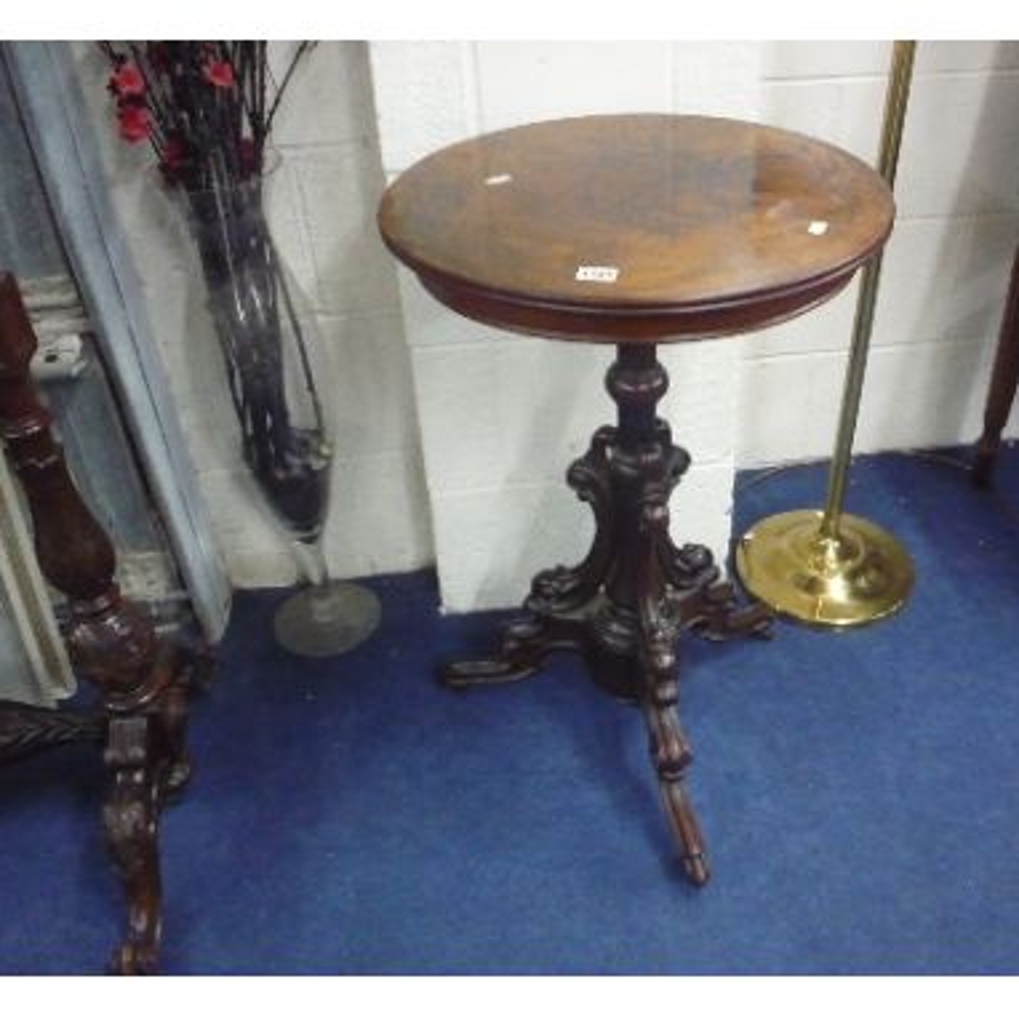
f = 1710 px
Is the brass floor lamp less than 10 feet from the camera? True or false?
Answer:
True.
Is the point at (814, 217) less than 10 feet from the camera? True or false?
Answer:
True.
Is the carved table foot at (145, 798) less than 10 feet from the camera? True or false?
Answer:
True.
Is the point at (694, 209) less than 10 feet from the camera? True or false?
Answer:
True.
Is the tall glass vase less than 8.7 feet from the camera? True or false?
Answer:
True.
